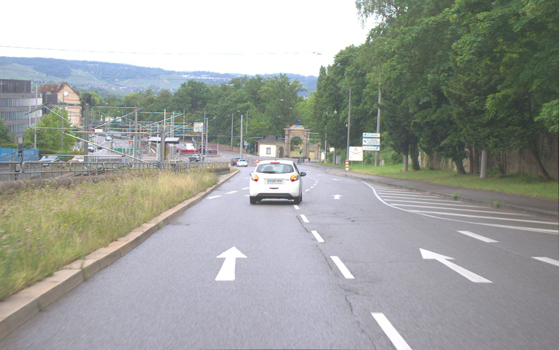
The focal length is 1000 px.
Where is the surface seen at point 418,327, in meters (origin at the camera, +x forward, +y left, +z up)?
(8.96, -1.26, -1.39)

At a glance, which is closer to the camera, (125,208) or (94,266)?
(94,266)

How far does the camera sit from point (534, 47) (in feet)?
139

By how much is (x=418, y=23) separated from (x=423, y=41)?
609 centimetres

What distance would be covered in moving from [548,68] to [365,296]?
27163 millimetres

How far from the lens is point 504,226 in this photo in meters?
22.8

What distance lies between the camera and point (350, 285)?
38.9 ft

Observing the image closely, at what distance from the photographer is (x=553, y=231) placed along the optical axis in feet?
70.5

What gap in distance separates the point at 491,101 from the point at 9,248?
39157 mm

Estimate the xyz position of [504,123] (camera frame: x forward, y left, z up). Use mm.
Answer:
(47923, -10913, 2275)

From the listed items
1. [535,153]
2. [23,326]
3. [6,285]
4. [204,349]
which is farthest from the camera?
[535,153]

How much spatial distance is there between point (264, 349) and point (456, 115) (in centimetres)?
5312

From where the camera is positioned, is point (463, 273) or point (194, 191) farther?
point (194, 191)

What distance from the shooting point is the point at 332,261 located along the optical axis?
574 inches

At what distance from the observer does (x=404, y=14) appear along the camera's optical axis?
66973mm

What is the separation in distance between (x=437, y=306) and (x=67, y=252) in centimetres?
487

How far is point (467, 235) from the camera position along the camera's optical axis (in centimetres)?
2019

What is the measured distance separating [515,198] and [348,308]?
2626 centimetres

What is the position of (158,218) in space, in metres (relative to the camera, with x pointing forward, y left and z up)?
(21.54, 2.57, -1.02)

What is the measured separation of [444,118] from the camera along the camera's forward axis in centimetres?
6473

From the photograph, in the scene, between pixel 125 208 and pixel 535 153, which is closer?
pixel 125 208

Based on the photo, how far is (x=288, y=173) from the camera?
1261 inches

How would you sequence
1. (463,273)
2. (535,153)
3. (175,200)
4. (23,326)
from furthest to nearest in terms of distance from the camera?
1. (535,153)
2. (175,200)
3. (463,273)
4. (23,326)
